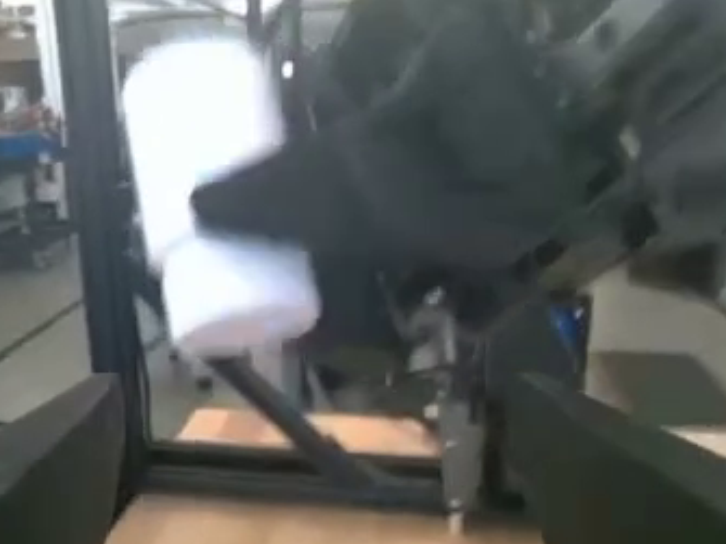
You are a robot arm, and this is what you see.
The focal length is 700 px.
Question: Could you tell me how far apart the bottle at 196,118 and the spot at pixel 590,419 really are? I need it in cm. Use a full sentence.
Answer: The distance of the bottle at 196,118 from the spot at pixel 590,419 is about 12.1 centimeters.

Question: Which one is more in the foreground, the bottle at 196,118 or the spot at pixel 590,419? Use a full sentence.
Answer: Measured from the camera, the closer of the bottle at 196,118 and the spot at pixel 590,419 is the spot at pixel 590,419.

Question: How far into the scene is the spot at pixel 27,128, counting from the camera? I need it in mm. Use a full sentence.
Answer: The range from the camera to the spot at pixel 27,128 is 4158 millimeters.

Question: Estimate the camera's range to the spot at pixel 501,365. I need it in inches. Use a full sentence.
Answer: The spot at pixel 501,365 lies at roughly 23.4 inches from the camera.

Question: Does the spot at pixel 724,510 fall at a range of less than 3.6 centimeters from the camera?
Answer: no

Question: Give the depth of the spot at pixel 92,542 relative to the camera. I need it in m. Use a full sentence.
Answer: Relative to the camera, the spot at pixel 92,542 sits at a depth of 0.083 meters.

